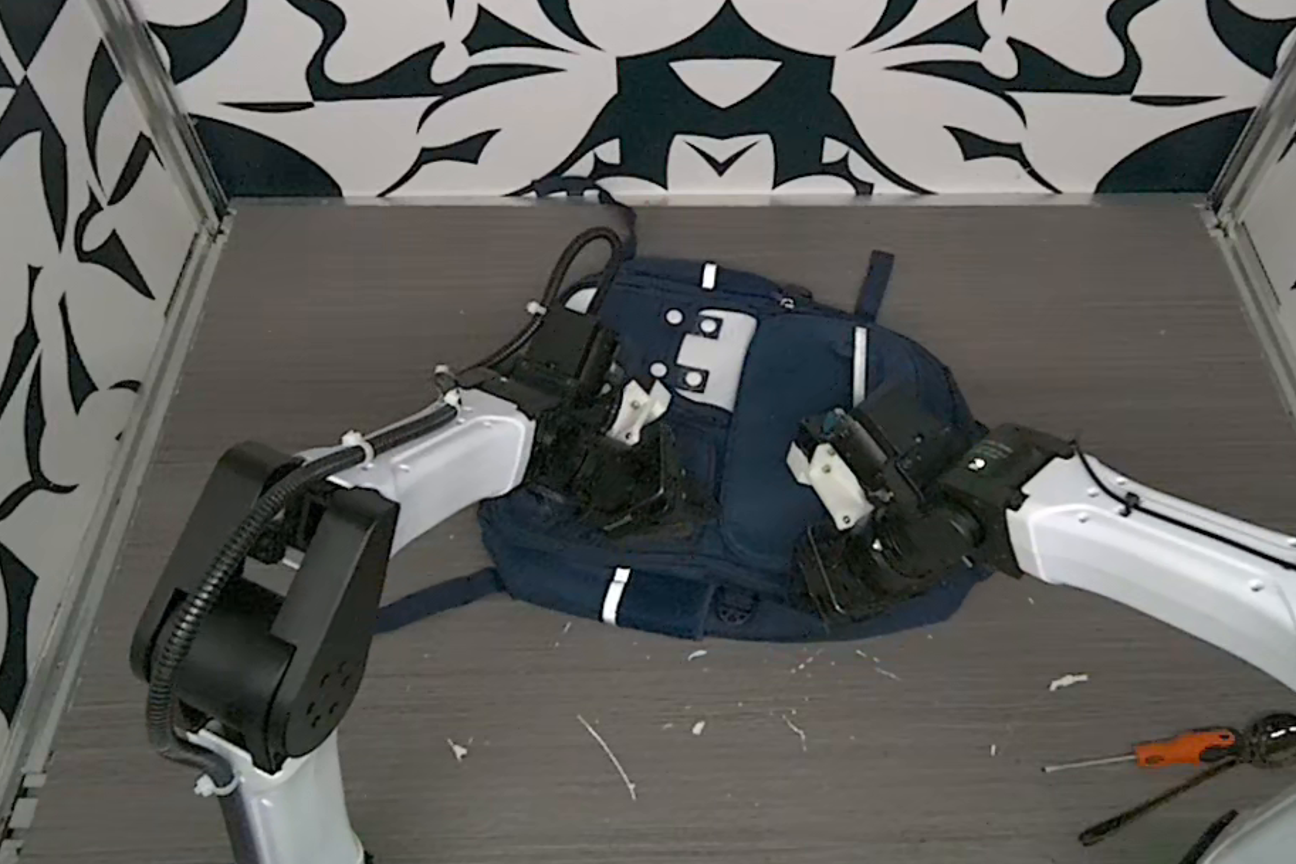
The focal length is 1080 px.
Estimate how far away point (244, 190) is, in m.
1.28
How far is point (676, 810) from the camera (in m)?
0.83
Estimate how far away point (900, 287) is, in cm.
118.7
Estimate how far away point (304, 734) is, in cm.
51.0
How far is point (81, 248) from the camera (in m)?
1.03
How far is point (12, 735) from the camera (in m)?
0.91
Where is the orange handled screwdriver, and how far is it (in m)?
(1160, 754), 0.836 m
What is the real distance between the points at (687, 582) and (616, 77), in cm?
55.4
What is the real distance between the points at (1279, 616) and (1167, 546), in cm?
6.4
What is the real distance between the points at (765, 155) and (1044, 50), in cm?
32.1
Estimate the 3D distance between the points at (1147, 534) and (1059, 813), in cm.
38.7
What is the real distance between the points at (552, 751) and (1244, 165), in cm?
97.7
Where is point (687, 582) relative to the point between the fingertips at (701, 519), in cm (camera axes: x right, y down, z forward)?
-1.2, 5.0, -1.3
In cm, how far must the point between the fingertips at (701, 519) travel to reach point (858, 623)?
15.3
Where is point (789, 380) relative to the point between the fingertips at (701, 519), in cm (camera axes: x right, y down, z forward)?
8.2, -11.4, 6.6
